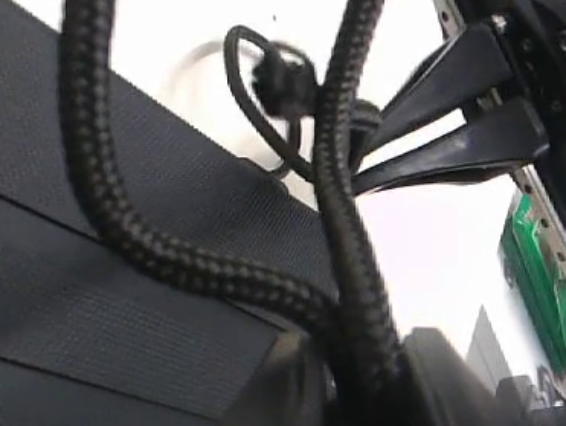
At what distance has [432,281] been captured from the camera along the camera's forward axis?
543 mm

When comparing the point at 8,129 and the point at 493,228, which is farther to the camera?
the point at 493,228

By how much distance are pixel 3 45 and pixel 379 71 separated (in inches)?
15.63

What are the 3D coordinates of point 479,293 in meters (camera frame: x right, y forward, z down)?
(0.165, 0.616, 0.068)

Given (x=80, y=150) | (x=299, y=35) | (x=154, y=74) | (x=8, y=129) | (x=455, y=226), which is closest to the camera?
(x=80, y=150)

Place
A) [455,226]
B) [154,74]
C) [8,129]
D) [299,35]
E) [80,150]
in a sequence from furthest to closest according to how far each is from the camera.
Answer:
[455,226] → [299,35] → [154,74] → [8,129] → [80,150]

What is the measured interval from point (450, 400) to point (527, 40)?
0.691ft

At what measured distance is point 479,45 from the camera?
271 millimetres

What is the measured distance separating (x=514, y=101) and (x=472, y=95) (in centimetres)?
1.6

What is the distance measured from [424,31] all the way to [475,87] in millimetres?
425

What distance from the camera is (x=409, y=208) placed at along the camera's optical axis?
0.545 metres

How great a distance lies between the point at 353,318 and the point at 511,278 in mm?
1103

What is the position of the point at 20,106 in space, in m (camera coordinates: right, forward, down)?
(-0.064, 0.194, -0.026)

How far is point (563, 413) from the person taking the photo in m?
0.525

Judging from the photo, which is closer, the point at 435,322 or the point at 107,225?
the point at 107,225

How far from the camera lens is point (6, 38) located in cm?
19.6

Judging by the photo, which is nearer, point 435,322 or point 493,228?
point 435,322

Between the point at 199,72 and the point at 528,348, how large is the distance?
90.1 cm

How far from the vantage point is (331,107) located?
0.373ft

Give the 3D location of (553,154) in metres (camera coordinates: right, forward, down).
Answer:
(0.101, 0.274, -0.022)

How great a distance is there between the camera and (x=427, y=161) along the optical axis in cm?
25.7

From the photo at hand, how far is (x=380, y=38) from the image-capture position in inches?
22.84

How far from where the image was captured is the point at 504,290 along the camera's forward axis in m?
1.106
